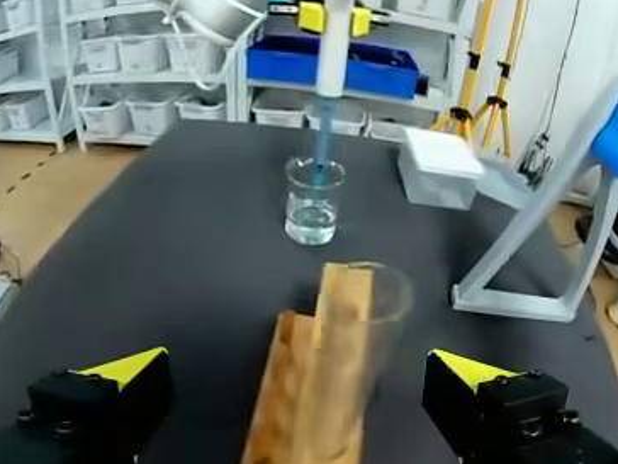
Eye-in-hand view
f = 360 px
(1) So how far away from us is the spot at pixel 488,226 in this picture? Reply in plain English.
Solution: The depth is 0.47 m.
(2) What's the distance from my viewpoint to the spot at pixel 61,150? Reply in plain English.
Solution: Around 2.08 m.
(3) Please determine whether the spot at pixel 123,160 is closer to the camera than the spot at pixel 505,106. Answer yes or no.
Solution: no
